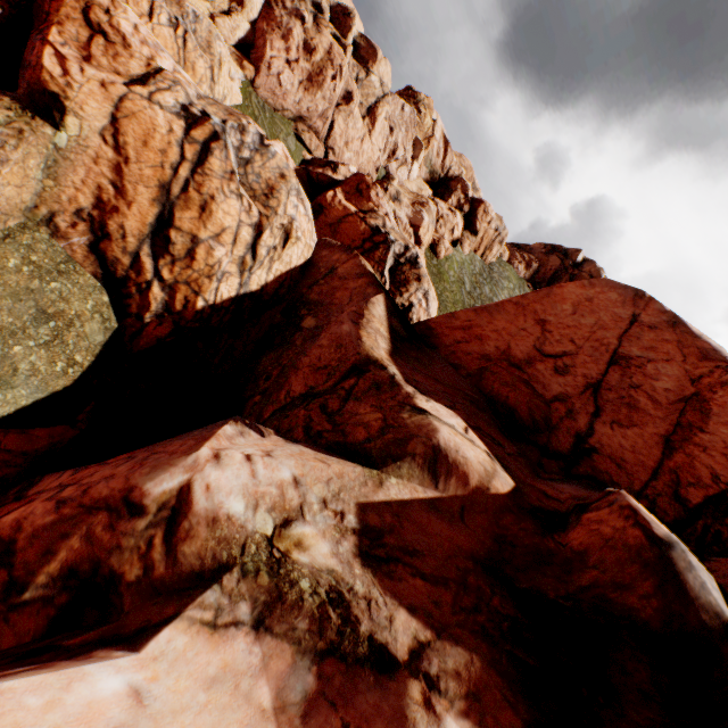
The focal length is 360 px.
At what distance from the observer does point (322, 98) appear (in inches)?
982

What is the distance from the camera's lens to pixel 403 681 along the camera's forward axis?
217 inches

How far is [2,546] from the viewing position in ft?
18.4

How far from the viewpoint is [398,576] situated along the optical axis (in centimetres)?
718

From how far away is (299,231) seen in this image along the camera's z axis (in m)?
17.3

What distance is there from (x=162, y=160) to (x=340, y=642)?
49.1 ft

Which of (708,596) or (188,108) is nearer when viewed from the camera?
(708,596)

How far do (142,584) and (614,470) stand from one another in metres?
17.1

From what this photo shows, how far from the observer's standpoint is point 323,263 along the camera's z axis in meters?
19.7

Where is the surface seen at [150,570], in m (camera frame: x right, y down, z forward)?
(-3.37, 3.26, 5.75)

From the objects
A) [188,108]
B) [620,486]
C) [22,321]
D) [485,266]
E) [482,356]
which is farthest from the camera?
[485,266]

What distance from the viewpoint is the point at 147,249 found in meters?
12.9

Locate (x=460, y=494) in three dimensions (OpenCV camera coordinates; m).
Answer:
(2.58, 3.50, 9.77)

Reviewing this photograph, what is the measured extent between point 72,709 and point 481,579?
23.6 ft

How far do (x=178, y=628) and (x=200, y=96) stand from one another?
688 inches

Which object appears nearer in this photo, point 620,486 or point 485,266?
point 620,486

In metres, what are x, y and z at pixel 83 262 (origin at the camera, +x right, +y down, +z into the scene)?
(-9.45, -3.43, 12.27)

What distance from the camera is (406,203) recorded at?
1481 inches

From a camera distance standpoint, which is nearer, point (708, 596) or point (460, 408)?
point (708, 596)

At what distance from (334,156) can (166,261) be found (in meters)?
20.5

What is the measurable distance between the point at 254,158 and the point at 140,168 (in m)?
4.63

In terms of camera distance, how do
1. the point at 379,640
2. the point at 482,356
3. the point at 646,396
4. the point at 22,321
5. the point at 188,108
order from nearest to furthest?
the point at 379,640
the point at 22,321
the point at 188,108
the point at 646,396
the point at 482,356

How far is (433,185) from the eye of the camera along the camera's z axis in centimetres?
4912
